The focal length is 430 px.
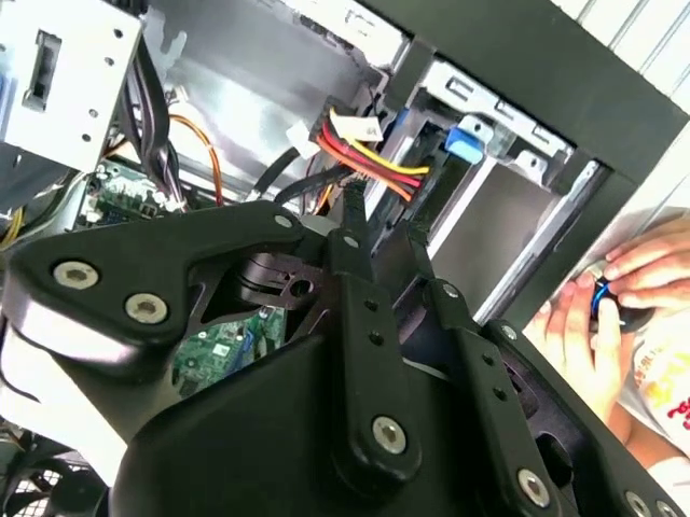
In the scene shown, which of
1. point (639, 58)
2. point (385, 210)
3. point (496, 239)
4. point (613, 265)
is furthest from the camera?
point (613, 265)

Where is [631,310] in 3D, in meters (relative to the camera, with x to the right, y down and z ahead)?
(0.284, 0.054, 0.417)

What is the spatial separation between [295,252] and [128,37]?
0.108 m

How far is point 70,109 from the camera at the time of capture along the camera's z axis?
156 millimetres

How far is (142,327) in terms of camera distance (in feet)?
0.210

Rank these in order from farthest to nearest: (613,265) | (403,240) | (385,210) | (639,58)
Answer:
(613,265) > (639,58) > (385,210) > (403,240)

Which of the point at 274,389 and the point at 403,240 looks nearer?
the point at 274,389

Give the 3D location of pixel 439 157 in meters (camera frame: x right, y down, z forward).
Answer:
(0.045, -0.046, 0.199)

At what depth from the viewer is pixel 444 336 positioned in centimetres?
10.2

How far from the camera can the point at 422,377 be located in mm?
89

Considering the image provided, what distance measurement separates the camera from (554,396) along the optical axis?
0.100m

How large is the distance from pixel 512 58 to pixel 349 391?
0.496 feet

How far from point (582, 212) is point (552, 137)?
0.042m

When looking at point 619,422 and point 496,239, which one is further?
point 619,422

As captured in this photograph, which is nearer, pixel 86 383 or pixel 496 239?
pixel 86 383

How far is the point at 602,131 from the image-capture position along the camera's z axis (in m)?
0.184

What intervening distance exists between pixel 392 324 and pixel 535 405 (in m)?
0.045

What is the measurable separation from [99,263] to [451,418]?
0.226ft

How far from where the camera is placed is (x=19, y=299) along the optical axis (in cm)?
6.2

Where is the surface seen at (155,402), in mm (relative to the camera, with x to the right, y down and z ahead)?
(-29, 23, 67)

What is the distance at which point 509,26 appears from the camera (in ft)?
0.518

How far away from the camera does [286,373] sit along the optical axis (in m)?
0.074

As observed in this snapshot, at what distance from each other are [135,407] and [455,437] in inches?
2.16
